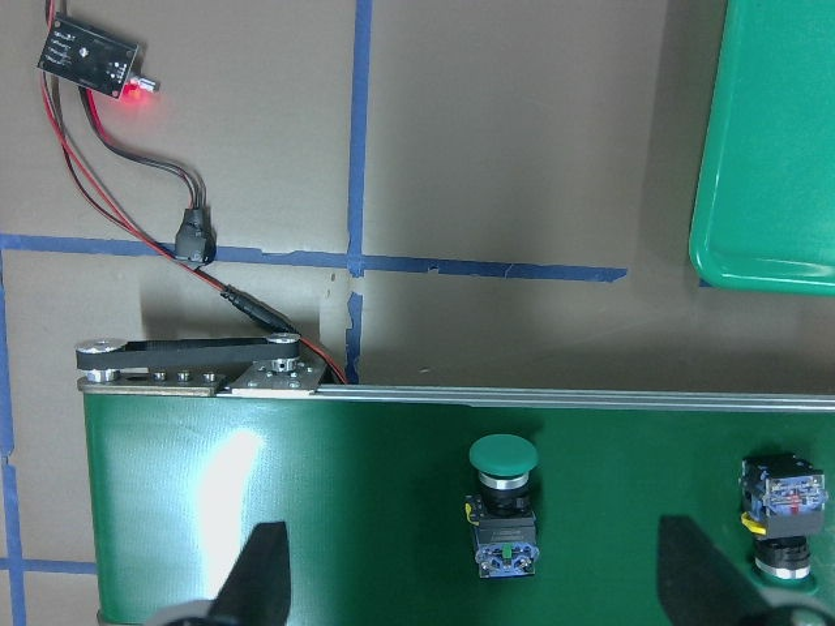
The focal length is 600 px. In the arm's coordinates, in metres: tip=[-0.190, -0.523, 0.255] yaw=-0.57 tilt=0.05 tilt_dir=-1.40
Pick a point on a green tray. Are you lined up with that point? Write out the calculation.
Green tray: at (763, 218)
Where the gripper would land: (427, 340)
Error right in the image ≈ 0.229 m
Error up in the image ≈ 0.078 m
Image right, in the arm's axes = (cos(yaw), sin(yaw)) = (cos(-0.57), sin(-0.57)) = (0.842, -0.540)
Image up, in the arm's axes = (-sin(yaw), cos(yaw)) = (0.540, 0.842)
Move = error right × image right + error up × image up = 0.229 × (0.842, -0.540) + 0.078 × (0.540, 0.842) = (0.235, -0.058) m
Goal = tip + move = (-0.190, -0.523) + (0.235, -0.058) = (0.045, -0.581) m
Length of the move = √(0.235² + (-0.058)²) = 0.242 m
Lined up (within 0.02 m)? 0.242 ≥ 0.02, so no
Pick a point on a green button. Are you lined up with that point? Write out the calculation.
Green button: at (497, 455)
Where the gripper would land: (427, 340)
Error right in the image ≈ 0.035 m
Error up in the image ≈ -0.050 m
Image right, in the arm's axes = (cos(yaw), sin(yaw)) = (cos(-0.57), sin(-0.57)) = (0.842, -0.540)
Image up, in the arm's axes = (-sin(yaw), cos(yaw)) = (0.540, 0.842)
Move = error right × image right + error up × image up = 0.035 × (0.842, -0.540) + (-0.050) × (0.540, 0.842) = (0.002, -0.061) m
Goal = tip + move = (-0.190, -0.523) + (0.002, -0.061) = (-0.188, -0.584) m
Length of the move = √(0.002² + (-0.061)²) = 0.061 m
Lined up (within 0.02 m)? 0.061 ≥ 0.02, so no
